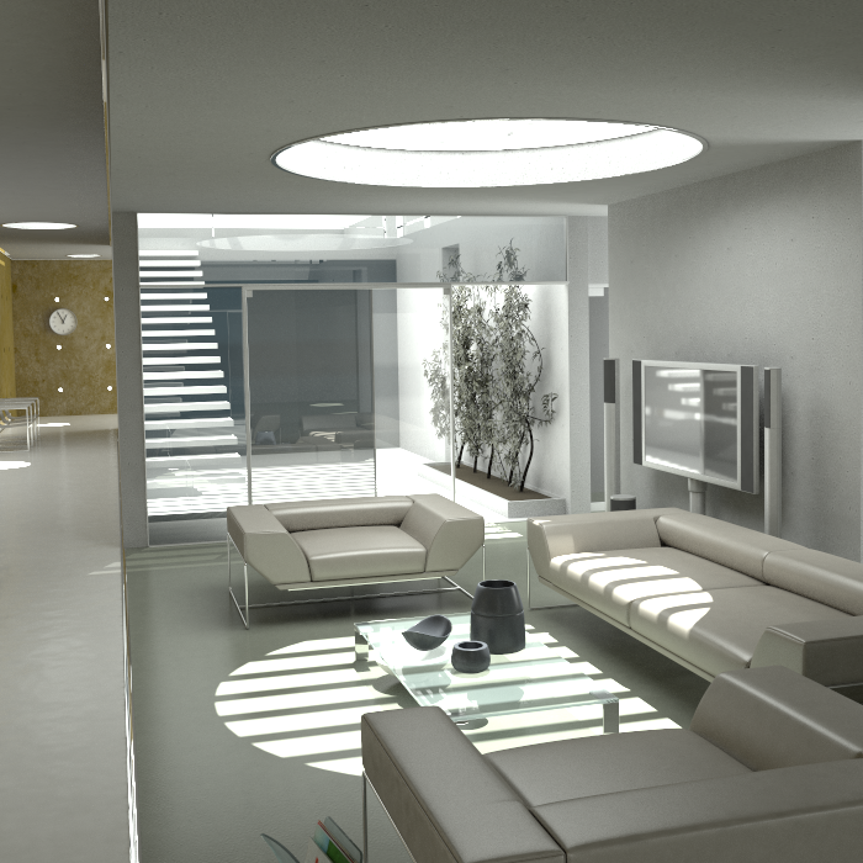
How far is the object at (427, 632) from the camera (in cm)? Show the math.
Edge pixels: (410, 645), (449, 620)
Actual size ≈ 22.4 cm
Size in pixels = √((449 - 410)² + (645 - 620)²) = 46 px
Focal length ≈ 1090 px
Depth = focal length × actual size / size in pixels = 1090 × 22.4 / 46 = 530.8 cm
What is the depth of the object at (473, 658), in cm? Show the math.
Edge pixels: (451, 656), (490, 656)
Actual size ≈ 17.7 cm
Size in pixels = 490 - 451 = 39 px
Depth = focal length × actual size / size in pixels = 1090 × 17.7 / 39 = 494.7 cm
